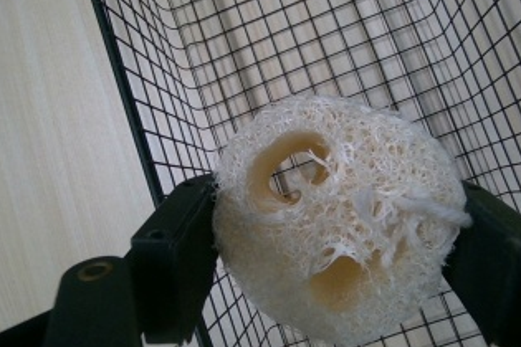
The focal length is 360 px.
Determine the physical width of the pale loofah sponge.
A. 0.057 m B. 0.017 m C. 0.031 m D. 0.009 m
A. 0.057 m

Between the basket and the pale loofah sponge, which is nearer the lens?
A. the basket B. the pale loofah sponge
B. the pale loofah sponge

